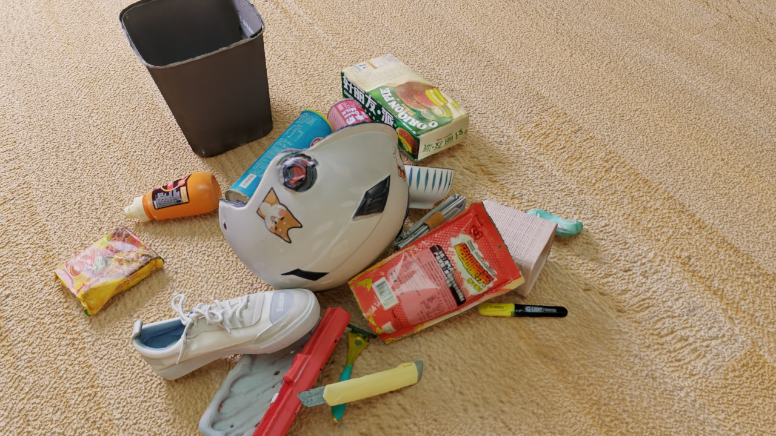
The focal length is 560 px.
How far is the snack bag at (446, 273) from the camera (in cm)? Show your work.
Edges: (363, 316), (503, 241)
Real size across the line of sight: about 20.8 cm
Size in pixels = sqrt((503 - 363)^2 + (316 - 241)^2) = 159 px
Depth = focal length * real size / size in pixels = 560 * 20.8 / 159 = 73.3 cm
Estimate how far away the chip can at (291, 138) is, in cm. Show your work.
Edges: (224, 198), (324, 116)
Real size across the line of sight: about 21.2 cm
Size in pixels = sqrt((324 - 224)^2 + (198 - 116)^2) = 129 px
Depth = focal length * real size / size in pixels = 560 * 21.2 / 129 = 92.0 cm
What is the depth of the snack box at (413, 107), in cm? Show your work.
Edges: (360, 63), (452, 146)
Real size across the line of sight: about 22.1 cm
Size in pixels = sqrt((452 - 360)^2 + (146 - 63)^2) = 124 px
Depth = focal length * real size / size in pixels = 560 * 22.1 / 124 = 99.8 cm
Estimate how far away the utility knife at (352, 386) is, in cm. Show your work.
Edges: (302, 403), (422, 370)
Real size across the line of sight: about 15.2 cm
Size in pixels = sqrt((422 - 302)^2 + (403 - 370)^2) = 124 px
Depth = focal length * real size / size in pixels = 560 * 15.2 / 124 = 68.6 cm
